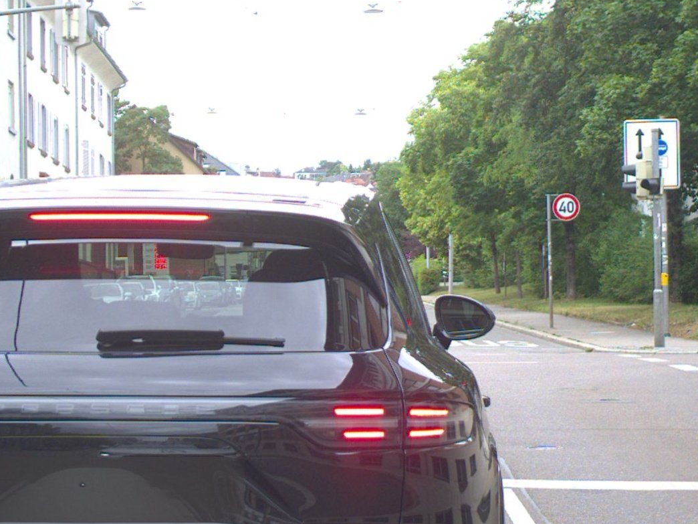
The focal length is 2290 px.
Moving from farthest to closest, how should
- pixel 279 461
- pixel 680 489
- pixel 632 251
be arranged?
1. pixel 632 251
2. pixel 680 489
3. pixel 279 461

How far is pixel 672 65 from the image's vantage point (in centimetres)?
4243

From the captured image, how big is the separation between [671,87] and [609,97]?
869 cm

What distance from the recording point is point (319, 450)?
5.41m

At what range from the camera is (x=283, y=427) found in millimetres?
5329

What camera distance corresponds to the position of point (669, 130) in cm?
4162

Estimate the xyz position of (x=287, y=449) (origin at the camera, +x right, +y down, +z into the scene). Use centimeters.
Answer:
(-14, 43, 528)

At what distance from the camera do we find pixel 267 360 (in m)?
5.36

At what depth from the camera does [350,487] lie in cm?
537

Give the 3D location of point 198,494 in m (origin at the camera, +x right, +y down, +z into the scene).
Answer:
(-0.35, 0.54, 5.36)

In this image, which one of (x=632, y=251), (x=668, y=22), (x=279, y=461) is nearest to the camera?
(x=279, y=461)

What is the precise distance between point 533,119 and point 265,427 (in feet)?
189

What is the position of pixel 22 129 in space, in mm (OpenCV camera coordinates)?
(-10368, -4163, 72777)

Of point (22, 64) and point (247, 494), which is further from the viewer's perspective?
point (22, 64)

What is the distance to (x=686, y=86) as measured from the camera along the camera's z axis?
42486 millimetres

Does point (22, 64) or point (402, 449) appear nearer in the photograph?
point (402, 449)

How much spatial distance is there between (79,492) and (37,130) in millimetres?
71186

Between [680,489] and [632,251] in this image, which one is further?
[632,251]

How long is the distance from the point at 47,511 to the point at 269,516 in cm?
51

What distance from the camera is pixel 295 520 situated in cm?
527

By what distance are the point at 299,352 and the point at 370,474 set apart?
33 centimetres

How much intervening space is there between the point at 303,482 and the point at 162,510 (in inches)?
13.6

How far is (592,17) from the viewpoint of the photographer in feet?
177
